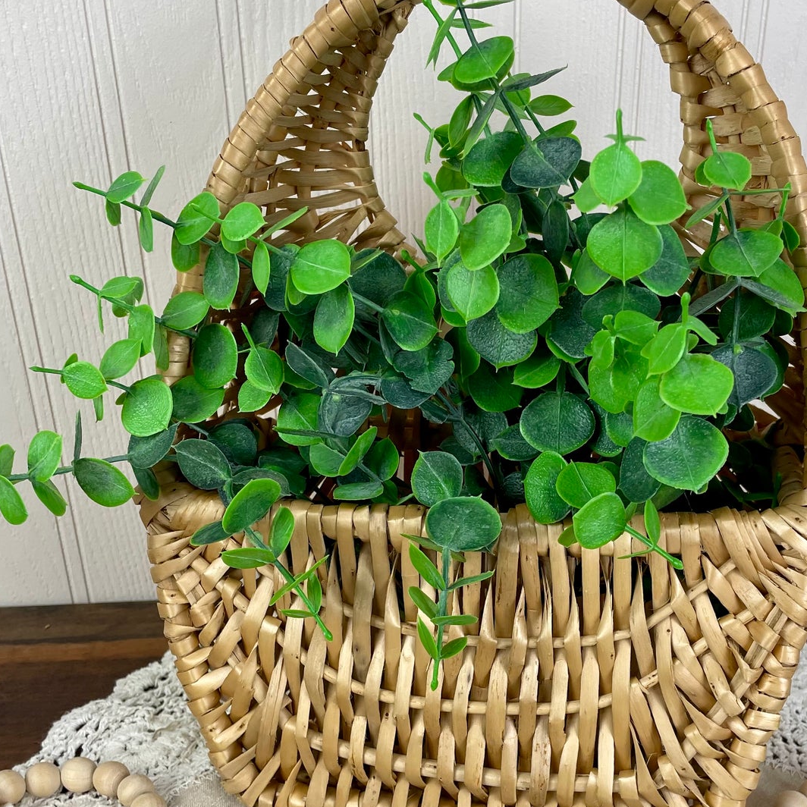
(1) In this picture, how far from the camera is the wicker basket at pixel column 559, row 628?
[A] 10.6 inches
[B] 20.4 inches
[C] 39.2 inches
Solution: B
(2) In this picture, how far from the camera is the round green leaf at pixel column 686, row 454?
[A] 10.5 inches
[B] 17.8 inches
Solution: B
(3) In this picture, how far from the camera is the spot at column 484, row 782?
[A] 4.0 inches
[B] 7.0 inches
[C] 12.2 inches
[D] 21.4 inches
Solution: D
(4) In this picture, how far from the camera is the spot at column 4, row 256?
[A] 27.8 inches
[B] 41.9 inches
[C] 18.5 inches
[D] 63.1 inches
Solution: A
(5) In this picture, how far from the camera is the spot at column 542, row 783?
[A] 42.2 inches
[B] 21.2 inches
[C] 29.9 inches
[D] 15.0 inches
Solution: B
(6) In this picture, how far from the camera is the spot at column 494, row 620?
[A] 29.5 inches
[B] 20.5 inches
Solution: B
